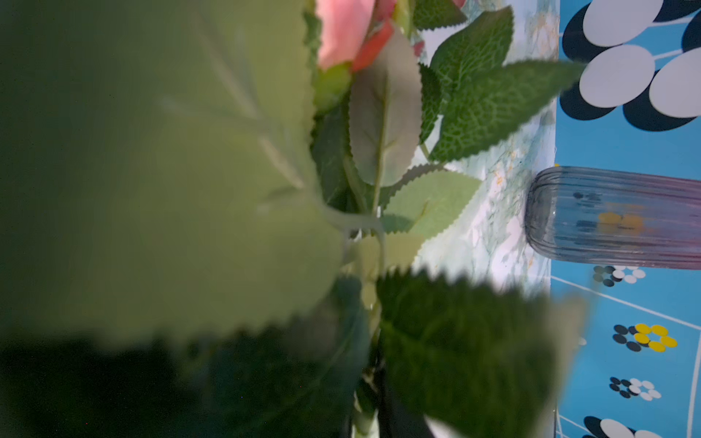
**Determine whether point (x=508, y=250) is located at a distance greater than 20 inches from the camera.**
no

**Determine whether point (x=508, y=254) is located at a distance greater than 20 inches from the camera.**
no

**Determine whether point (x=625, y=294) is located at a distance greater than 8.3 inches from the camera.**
yes

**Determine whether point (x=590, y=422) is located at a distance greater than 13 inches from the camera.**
yes

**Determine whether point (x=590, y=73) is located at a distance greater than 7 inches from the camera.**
yes

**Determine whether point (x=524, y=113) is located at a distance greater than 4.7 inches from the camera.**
no

